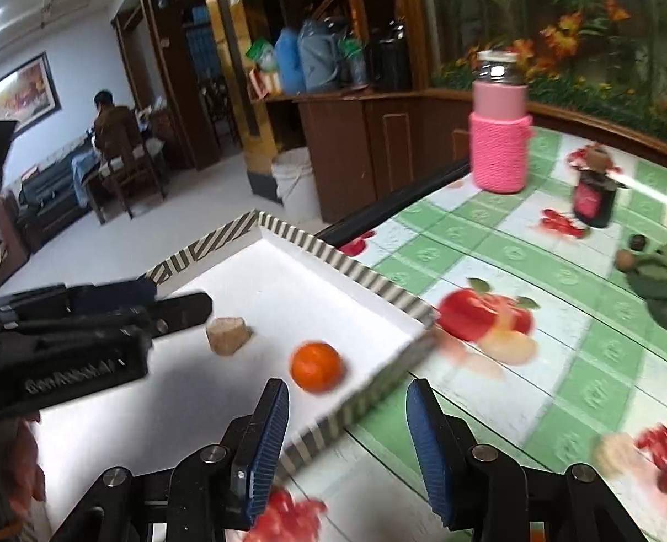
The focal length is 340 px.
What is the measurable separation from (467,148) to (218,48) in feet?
5.639

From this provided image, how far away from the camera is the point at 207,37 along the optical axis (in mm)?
3672

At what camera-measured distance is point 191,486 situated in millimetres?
60

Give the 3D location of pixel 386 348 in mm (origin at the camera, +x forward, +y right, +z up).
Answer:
(233, 37, -54)

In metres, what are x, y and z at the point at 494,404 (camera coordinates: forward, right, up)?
(0.190, 0.104, -0.084)

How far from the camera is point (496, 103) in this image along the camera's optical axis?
33.9 cm

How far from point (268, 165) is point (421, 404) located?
2.218 metres

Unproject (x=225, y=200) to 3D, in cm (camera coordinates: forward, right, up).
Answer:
(249.1, -82.6, 54.7)

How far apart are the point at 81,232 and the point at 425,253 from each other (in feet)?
12.505

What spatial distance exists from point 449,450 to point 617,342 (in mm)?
233

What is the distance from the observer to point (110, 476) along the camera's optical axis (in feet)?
0.194

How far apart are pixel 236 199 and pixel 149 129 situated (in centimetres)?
195.5

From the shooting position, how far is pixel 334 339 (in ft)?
0.806

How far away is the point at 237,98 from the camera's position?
6.489 feet

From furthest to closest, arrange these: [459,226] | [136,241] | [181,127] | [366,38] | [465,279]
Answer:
[181,127] > [136,241] > [366,38] > [459,226] > [465,279]

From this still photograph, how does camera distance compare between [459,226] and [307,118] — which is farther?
[307,118]

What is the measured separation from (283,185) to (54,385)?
75.28 inches

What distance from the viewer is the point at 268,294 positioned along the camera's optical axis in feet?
0.962

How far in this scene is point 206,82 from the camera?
11.876 ft

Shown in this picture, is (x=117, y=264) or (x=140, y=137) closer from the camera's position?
(x=117, y=264)

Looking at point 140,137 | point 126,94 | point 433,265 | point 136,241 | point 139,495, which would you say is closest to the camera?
point 139,495

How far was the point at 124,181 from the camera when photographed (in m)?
2.715

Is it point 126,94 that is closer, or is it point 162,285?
point 162,285
